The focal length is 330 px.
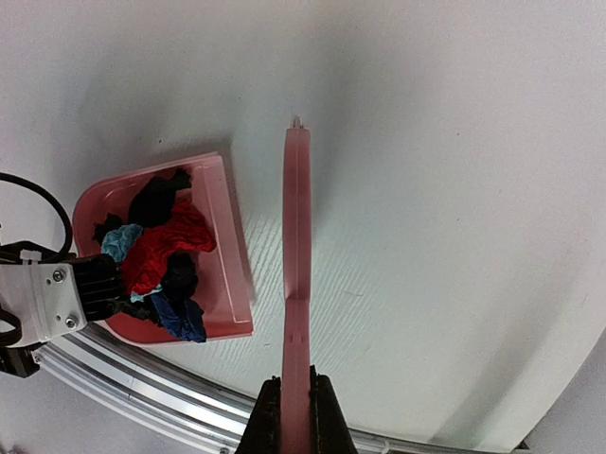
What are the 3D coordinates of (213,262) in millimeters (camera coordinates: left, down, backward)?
(69, 29, -263)

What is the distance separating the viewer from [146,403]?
29.0 centimetres

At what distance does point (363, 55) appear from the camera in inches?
9.09

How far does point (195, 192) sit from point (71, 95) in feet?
0.517

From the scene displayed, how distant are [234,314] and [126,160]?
0.163m

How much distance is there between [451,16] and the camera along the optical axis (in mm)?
221

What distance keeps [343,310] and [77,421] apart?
36.8cm

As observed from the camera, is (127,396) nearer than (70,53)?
No

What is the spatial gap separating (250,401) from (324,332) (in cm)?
11.1

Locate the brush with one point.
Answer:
[296,284]

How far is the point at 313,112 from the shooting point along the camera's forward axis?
0.791 ft

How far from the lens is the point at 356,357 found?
0.289m

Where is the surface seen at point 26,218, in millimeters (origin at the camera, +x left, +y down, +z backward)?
(278, -9, -256)

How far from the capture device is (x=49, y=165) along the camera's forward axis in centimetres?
24.5

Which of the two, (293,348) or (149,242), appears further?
(149,242)

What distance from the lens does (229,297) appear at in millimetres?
271

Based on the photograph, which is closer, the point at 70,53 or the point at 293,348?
the point at 293,348

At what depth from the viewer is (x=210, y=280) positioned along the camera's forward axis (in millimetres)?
267
